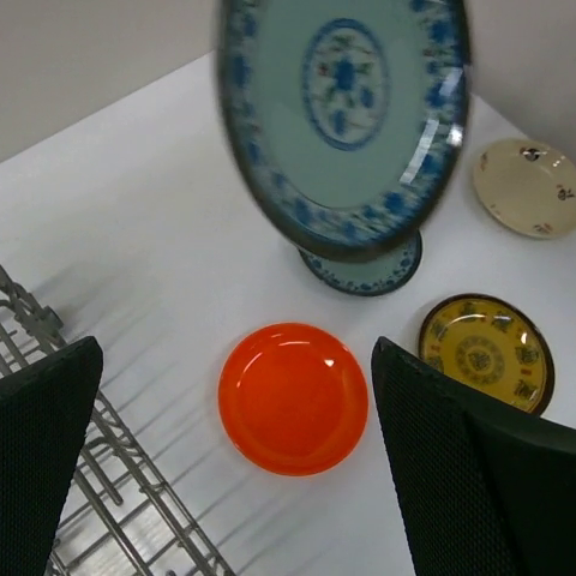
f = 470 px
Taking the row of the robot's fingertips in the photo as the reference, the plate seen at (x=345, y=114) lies above it.
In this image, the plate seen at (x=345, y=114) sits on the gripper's right.
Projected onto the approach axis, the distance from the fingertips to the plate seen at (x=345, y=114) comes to 11.1 centimeters.
